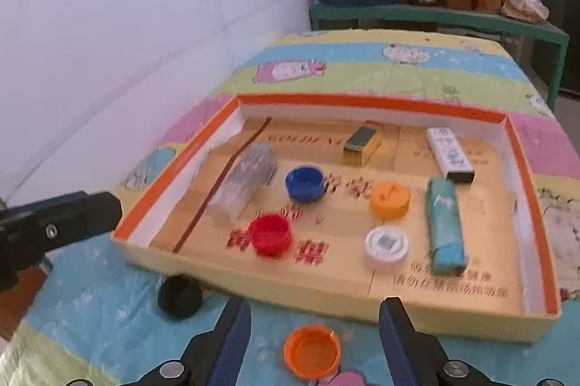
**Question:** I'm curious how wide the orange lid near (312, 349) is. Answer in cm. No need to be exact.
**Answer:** 3 cm

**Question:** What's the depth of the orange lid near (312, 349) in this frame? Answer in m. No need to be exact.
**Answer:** 0.18 m

